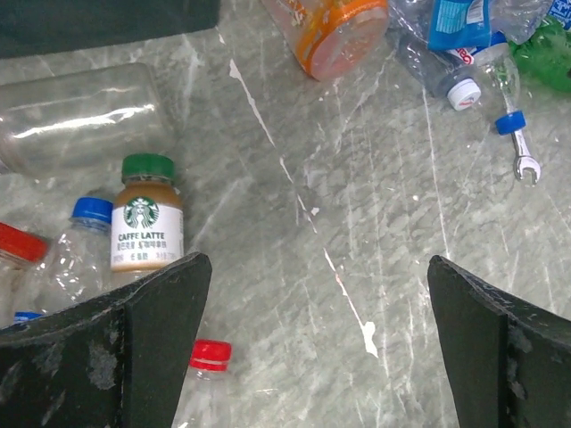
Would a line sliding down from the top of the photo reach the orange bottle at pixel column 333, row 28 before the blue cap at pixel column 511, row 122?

yes

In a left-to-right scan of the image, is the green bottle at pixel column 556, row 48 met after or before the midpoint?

after

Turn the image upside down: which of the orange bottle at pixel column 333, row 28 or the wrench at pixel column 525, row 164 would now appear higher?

the wrench

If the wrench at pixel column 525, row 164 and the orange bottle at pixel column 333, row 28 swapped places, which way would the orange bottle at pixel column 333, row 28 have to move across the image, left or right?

right

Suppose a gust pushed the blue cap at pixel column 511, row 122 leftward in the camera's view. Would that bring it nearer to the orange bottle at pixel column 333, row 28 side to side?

yes

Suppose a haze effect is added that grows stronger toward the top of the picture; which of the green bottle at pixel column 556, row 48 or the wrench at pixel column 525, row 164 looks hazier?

the green bottle

